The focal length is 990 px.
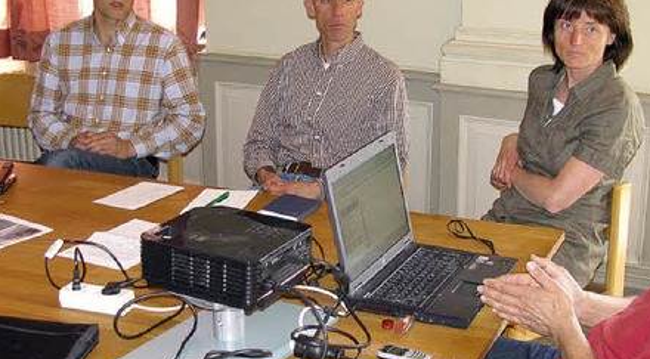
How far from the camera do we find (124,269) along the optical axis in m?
2.16

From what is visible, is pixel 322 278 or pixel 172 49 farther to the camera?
pixel 172 49

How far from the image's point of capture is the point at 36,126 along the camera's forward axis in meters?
3.49

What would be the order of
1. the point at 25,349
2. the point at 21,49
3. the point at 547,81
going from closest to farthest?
1. the point at 25,349
2. the point at 547,81
3. the point at 21,49

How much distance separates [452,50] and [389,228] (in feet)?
5.77

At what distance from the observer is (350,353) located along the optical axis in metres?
1.75

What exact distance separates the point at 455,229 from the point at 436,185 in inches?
63.8

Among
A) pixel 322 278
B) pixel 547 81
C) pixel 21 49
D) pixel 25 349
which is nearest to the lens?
pixel 25 349

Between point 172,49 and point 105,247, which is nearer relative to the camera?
point 105,247

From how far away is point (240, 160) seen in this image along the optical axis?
444 cm

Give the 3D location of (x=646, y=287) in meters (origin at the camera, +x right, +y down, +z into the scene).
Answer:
(1.20, 0.40, 3.67)

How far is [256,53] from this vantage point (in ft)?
14.1

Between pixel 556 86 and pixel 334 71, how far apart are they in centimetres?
73

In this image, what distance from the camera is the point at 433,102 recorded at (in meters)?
3.95

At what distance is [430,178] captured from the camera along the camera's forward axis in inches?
159

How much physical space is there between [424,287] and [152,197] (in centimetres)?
96

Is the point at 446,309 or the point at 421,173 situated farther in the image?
the point at 421,173

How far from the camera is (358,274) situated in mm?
1954

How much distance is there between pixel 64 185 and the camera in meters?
2.82

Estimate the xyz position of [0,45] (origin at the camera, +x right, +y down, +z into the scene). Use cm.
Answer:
(-155, -64, 482)

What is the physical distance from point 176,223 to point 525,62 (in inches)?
84.6

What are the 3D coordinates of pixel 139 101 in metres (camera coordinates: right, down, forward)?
(-0.65, -0.27, 3.49)

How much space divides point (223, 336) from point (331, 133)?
1.49 m
